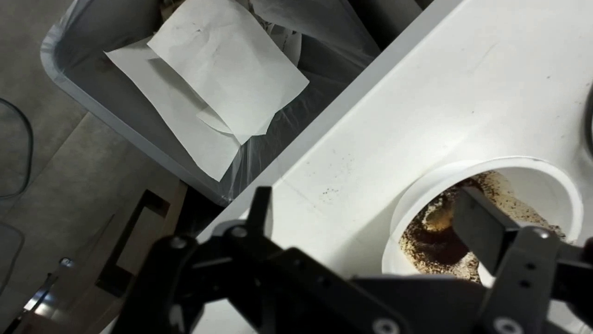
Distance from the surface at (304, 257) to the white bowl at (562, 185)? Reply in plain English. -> The white bowl at (562, 185) and the surface at (304, 257) sit about 22.8cm from each other.
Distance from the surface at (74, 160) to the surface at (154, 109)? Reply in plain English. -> The surface at (154, 109) and the surface at (74, 160) sit about 70.0cm from each other.
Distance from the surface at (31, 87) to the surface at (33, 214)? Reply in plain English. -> The surface at (33, 214) and the surface at (31, 87) sit about 44.8cm from each other.
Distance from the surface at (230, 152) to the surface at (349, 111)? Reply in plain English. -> The surface at (349, 111) and the surface at (230, 152) sit about 45.6cm from each other.
